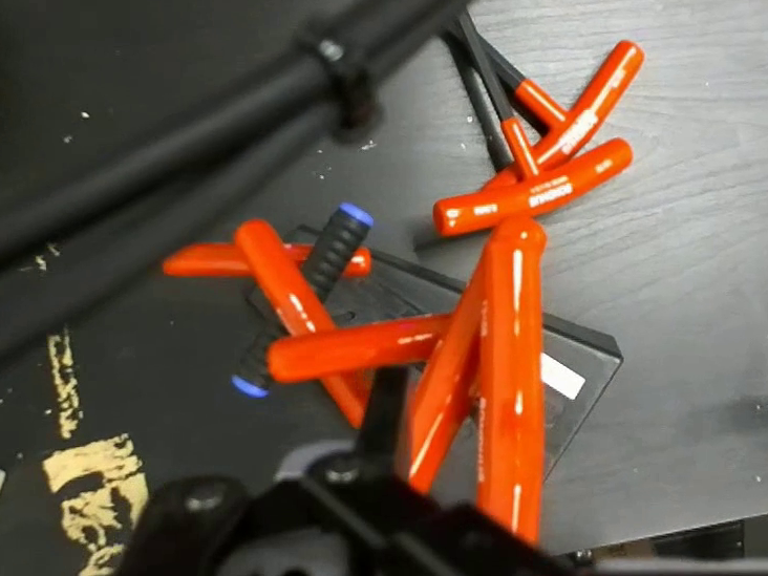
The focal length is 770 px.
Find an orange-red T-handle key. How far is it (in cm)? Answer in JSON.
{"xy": [510, 264], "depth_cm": 20.5}
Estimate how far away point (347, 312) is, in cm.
43.9
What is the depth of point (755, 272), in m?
0.491
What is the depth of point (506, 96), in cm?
46.9
